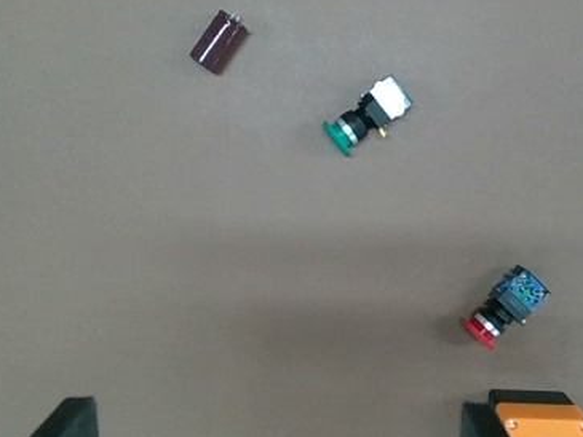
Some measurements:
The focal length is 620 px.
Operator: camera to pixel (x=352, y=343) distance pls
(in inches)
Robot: 24.1 inches
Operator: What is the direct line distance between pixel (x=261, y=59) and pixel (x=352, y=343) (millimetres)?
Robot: 289 millimetres
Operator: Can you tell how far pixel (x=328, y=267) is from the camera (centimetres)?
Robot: 60.3 centimetres
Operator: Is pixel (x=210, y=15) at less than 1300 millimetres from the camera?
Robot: yes
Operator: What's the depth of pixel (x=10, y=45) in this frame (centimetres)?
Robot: 59.4 centimetres
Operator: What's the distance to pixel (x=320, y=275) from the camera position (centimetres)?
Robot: 60.5 centimetres
